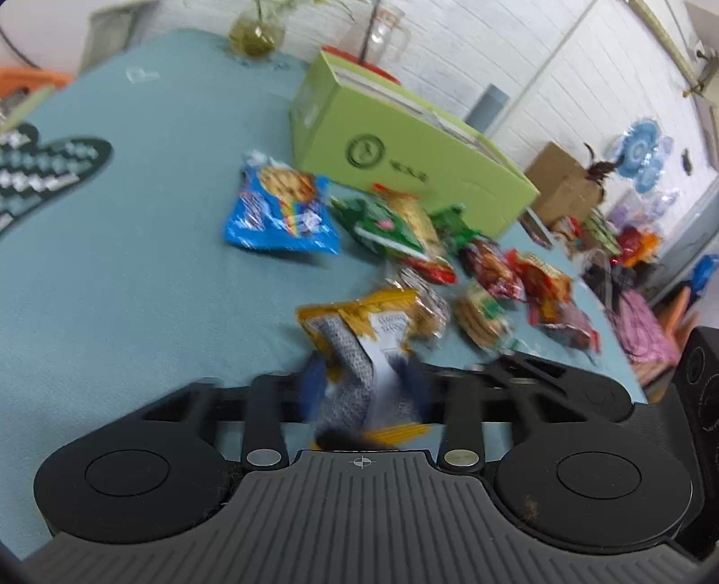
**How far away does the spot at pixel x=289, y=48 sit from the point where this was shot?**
24.1 inches.

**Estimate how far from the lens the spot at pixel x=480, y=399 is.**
3.4 inches.

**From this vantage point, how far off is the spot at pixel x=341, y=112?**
9.9 inches.

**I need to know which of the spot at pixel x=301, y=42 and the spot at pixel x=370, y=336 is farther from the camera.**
The spot at pixel x=301, y=42.

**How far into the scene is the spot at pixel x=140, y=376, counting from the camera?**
4.6 inches.

